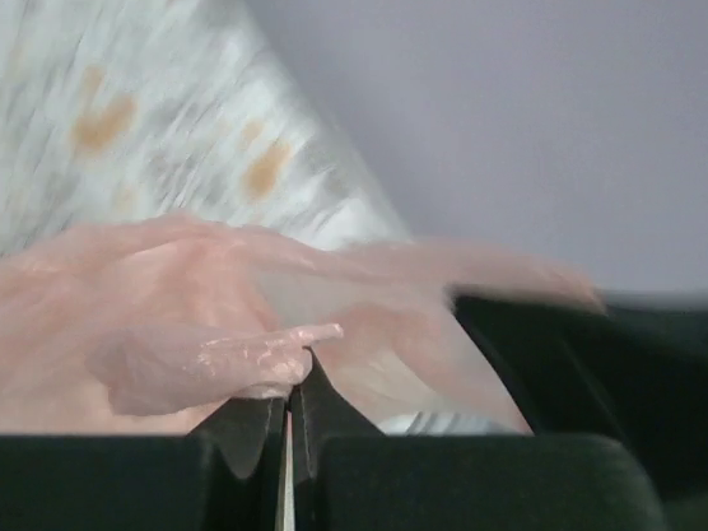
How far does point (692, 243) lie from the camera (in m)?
0.584

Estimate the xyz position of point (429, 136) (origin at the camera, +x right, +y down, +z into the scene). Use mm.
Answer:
(90, -156, 681)

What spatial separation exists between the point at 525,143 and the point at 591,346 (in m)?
0.483

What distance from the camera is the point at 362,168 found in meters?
0.702

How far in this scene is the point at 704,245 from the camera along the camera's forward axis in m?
0.579

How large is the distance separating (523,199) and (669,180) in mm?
148

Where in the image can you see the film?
(178, 325)

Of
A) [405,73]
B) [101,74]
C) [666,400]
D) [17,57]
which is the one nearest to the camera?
[666,400]

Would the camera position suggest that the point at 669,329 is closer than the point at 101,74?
Yes

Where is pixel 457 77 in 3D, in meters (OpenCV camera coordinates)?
(0.112, -0.207, 0.619)

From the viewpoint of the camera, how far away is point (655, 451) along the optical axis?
0.568 ft

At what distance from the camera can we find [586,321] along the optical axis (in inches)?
6.98

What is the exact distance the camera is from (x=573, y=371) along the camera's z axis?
18.1 cm

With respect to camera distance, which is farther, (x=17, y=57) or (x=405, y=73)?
(x=405, y=73)

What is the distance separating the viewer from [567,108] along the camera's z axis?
0.575 m

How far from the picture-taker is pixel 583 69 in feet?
1.789

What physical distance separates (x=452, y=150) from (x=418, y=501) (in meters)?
0.672

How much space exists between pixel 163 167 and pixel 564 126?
0.410m
